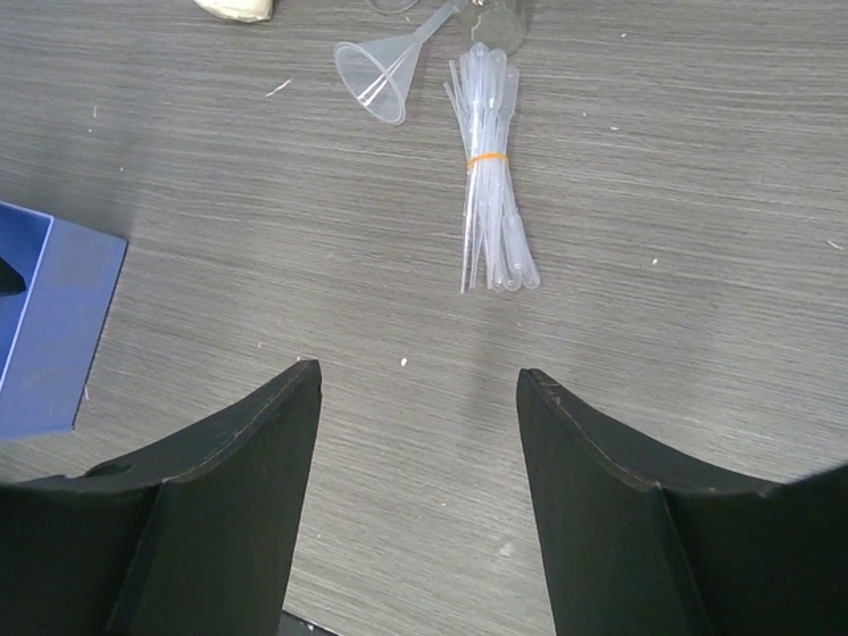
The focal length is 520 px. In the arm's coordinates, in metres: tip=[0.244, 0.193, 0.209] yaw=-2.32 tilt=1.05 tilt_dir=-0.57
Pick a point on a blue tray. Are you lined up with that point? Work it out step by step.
Blue tray: pixel (69, 264)
Going straight down, the gripper lands at: (510, 389)
Error right in the picture ≈ -0.321 m
Error up in the picture ≈ 0.091 m
Picture right, in the arm's axes = (cos(yaw), sin(yaw)) = (cos(-2.32), sin(-2.32)) = (-0.681, -0.732)
Picture up, in the arm's axes = (-sin(yaw), cos(yaw)) = (0.732, -0.681)
Move = error right · picture right + error up · picture up = -0.321 · (-0.681, -0.732) + 0.091 · (0.732, -0.681) = (0.285, 0.173) m
Target = tip + move = (0.244, 0.193) + (0.285, 0.173) = (0.529, 0.366) m
Distance to move = √(0.285² + 0.173²) = 0.333 m
Lined up (within 0.02 m)? 0.333 ≥ 0.02, so no
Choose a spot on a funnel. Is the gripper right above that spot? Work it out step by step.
Funnel: pixel (390, 58)
Going straight down, the gripper lands at: (510, 389)
Error right in the picture ≈ -0.073 m
Error up in the picture ≈ 0.223 m
Picture right, in the arm's axes = (cos(yaw), sin(yaw)) = (cos(-2.32), sin(-2.32)) = (-0.681, -0.732)
Picture up, in the arm's axes = (-sin(yaw), cos(yaw)) = (0.732, -0.681)
Move = error right · picture right + error up · picture up = -0.073 · (-0.681, -0.732) + 0.223 · (0.732, -0.681) = (0.213, -0.098) m
Target = tip + move = (0.244, 0.193) + (0.213, -0.098) = (0.457, 0.095) m
Distance to move = √(0.213² + (-0.098)²) = 0.234 m
Lined up (within 0.02 m)? 0.234 ≥ 0.02, so no
